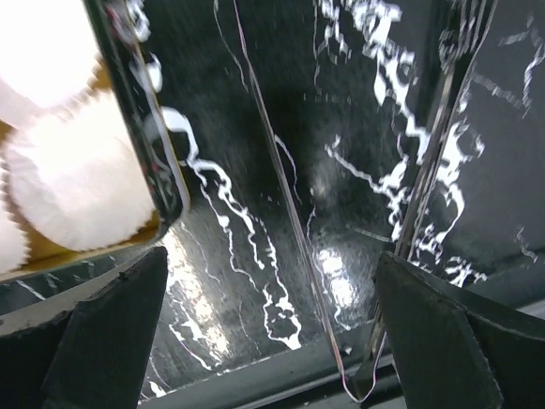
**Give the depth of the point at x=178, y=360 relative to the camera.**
10.1 inches.

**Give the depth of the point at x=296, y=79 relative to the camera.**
8.7 inches.

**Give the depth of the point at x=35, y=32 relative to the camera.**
8.3 inches.

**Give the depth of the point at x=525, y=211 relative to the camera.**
9.1 inches.

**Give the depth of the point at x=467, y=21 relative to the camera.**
8.4 inches.

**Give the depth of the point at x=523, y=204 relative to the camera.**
9.1 inches.

